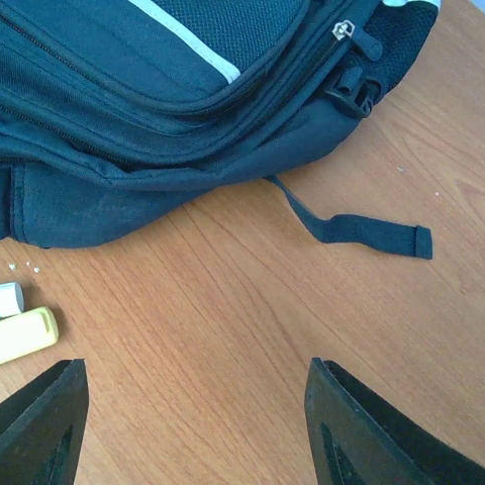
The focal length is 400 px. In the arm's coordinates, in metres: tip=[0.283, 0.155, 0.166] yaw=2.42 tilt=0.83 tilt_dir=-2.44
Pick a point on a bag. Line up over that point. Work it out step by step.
Bag: at (44, 123)
Where the gripper would land: (156, 390)
Error right in the image ≈ -0.070 m
Error up in the image ≈ 0.129 m
Image right, in the arm's axes = (cos(yaw), sin(yaw)) = (cos(2.42), sin(2.42)) = (-0.751, 0.661)
Image up, in the arm's axes = (-sin(yaw), cos(yaw)) = (-0.661, -0.751)
Move = error right × image right + error up × image up = -0.070 × (-0.751, 0.661) + 0.129 × (-0.661, -0.751) = (-0.033, -0.143) m
Target = tip + move = (0.283, 0.155) + (-0.033, -0.143) = (0.250, 0.012) m
Distance to move = √((-0.033)² + (-0.143)²) = 0.147 m
Lined up before the move (within 0.02 m)? 0.147 ≥ 0.02, so no
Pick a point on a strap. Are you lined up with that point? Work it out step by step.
Strap: at (386, 236)
Where the gripper would land: (156, 390)
Error right in the image ≈ 0.163 m
Error up in the image ≈ 0.108 m
Image right, in the arm's axes = (cos(yaw), sin(yaw)) = (cos(2.42), sin(2.42)) = (-0.751, 0.661)
Image up, in the arm's axes = (-sin(yaw), cos(yaw)) = (-0.661, -0.751)
Move = error right × image right + error up × image up = 0.163 × (-0.751, 0.661) + 0.108 × (-0.661, -0.751) = (-0.194, 0.027) m
Target = tip + move = (0.283, 0.155) + (-0.194, 0.027) = (0.089, 0.182) m
Distance to move = √((-0.194)² + 0.027²) = 0.196 m
Lined up (within 0.02 m)? 0.196 ≥ 0.02, so no
